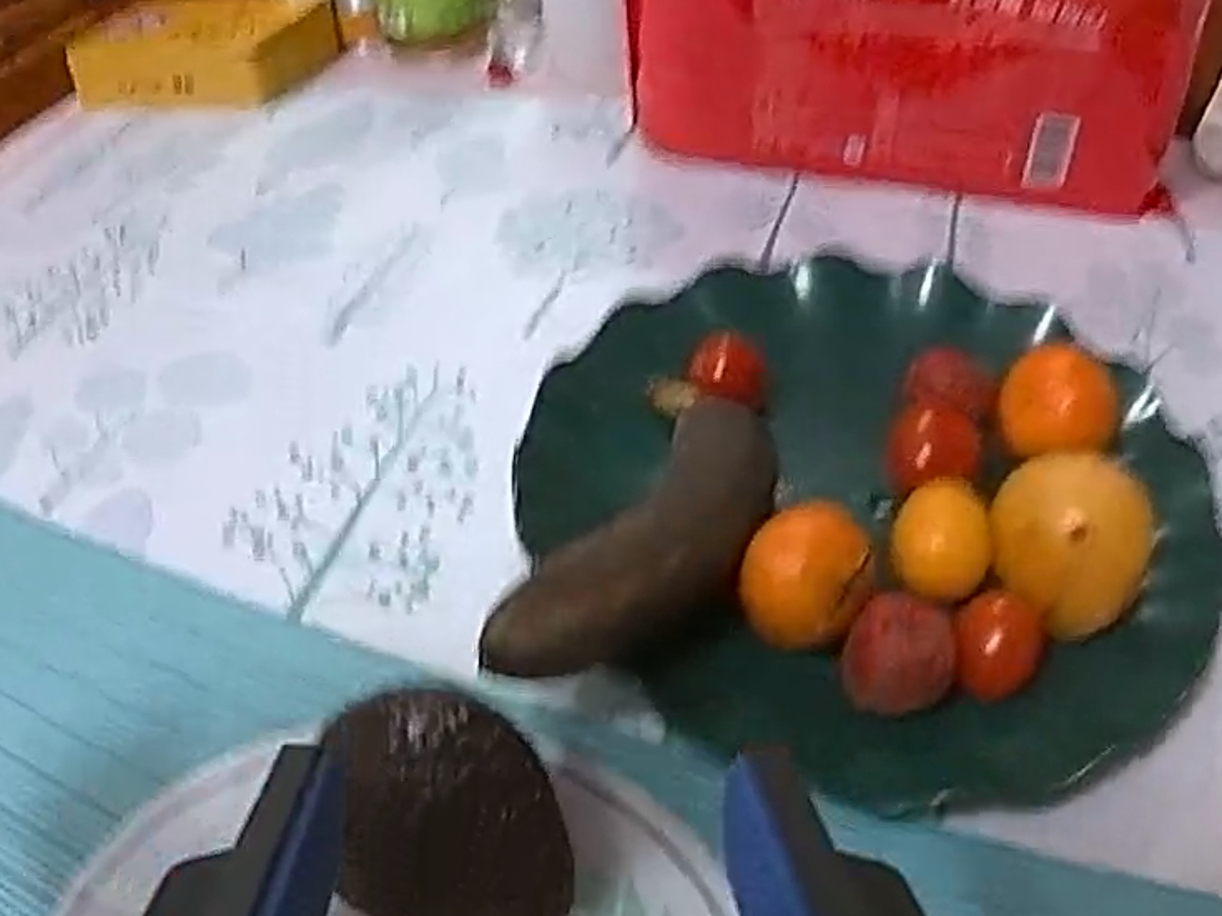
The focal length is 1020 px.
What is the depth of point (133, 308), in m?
0.460
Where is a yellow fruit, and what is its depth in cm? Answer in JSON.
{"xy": [1073, 539], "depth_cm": 26.0}
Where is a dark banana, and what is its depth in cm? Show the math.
Location: (645, 552)
Edge pixels: (601, 522), (698, 615)
Size in pixels = √((698 − 601)² + (615 − 522)²) = 134 px
Real size ≈ 3.6 cm
Depth = focal length × real size / size in pixels = 1020 × 3.6 / 134 = 27.4 cm
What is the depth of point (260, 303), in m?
0.450
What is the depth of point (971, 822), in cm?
25.2
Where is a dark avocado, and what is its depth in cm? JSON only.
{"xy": [454, 813], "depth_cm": 21.6}
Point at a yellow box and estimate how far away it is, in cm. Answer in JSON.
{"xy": [205, 49], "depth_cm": 59.6}
